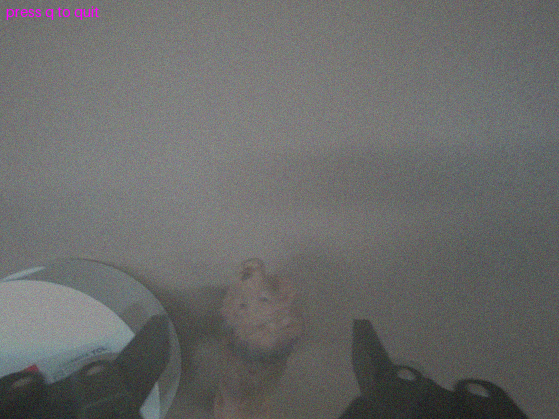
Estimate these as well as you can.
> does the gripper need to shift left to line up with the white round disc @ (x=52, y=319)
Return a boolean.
true
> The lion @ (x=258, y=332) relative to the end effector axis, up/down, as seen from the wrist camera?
up 2.5 cm
